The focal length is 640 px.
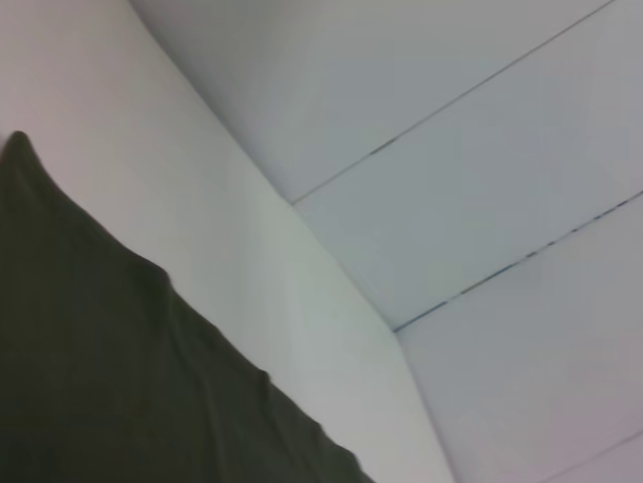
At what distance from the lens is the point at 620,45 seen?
0.93 meters

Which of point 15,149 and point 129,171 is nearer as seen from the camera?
point 15,149

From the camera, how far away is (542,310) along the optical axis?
1062 millimetres

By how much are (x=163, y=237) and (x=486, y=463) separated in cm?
67.0

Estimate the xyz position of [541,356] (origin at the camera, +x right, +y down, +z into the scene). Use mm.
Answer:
(344, 181, 1014)

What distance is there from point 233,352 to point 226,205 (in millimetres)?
245

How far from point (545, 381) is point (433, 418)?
0.19 meters

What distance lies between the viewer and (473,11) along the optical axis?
2.851 ft

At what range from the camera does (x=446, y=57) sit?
35.37 inches

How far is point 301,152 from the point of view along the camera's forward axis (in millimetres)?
944

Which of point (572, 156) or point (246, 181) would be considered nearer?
point (246, 181)

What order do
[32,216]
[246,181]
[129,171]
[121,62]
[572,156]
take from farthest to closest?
[572,156]
[246,181]
[121,62]
[129,171]
[32,216]

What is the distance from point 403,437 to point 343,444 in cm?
23.8

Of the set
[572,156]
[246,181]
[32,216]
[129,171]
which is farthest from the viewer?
[572,156]

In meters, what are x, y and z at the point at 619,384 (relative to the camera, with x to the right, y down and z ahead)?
(0.425, 0.204, 0.926)

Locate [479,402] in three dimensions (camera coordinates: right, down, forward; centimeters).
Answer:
(25.1, 25.5, 102.2)

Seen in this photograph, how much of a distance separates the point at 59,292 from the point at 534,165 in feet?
2.76

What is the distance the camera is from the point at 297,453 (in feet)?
1.64

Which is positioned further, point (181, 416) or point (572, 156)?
point (572, 156)

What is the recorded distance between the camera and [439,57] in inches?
35.30

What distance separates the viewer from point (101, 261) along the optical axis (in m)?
0.40

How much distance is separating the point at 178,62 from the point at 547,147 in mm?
567

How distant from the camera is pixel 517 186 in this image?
104.0 centimetres
